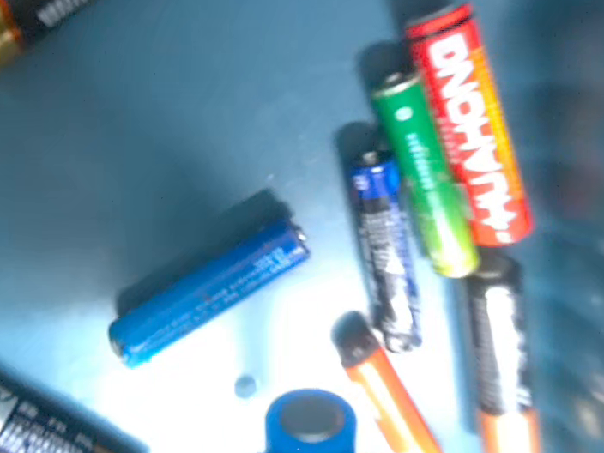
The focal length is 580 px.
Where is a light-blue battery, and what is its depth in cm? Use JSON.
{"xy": [306, 423], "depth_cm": 8.5}
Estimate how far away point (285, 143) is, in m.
0.122
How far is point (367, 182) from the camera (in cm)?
12.1
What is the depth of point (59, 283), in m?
0.118
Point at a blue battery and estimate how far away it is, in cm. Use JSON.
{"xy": [272, 251], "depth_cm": 12.0}
